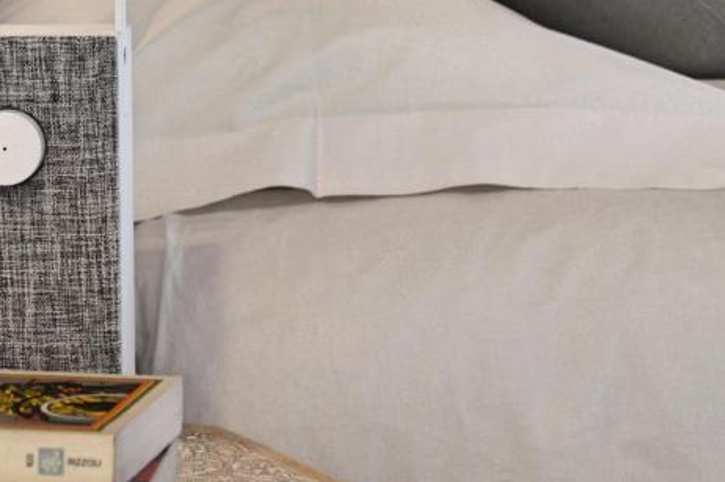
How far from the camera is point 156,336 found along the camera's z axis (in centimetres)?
106

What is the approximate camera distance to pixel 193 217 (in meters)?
1.11

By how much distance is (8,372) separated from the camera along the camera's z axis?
839mm

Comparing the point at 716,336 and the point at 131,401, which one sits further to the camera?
the point at 716,336

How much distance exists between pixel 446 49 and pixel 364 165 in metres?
0.10

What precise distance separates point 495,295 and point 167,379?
0.90ft

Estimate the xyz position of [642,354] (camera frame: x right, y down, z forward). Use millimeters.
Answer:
(165, 66, 1025)

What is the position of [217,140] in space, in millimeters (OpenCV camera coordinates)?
(-95, -65, 1117)

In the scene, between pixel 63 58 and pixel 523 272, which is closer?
pixel 63 58

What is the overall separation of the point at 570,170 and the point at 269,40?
219 mm

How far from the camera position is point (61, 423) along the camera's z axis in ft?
2.47

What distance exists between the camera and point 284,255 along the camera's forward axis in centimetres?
107

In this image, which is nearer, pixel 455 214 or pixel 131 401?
pixel 131 401

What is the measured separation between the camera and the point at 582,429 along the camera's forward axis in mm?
1022

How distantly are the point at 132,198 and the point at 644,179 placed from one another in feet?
1.12

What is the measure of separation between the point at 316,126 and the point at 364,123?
32mm

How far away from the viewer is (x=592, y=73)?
3.77 feet

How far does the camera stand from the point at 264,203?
1118 millimetres

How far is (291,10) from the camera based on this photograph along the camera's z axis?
117 cm

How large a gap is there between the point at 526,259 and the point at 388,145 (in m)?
0.13

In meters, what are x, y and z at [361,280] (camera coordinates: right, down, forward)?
(0.00, 0.02, 1.05)
